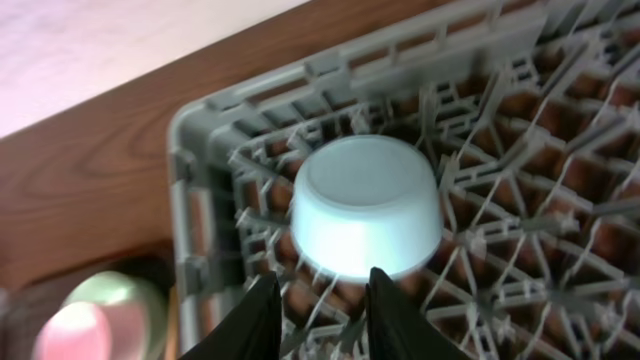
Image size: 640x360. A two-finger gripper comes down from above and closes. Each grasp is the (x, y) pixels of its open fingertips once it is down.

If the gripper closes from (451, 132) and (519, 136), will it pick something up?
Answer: No

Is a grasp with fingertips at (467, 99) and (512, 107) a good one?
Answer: Yes

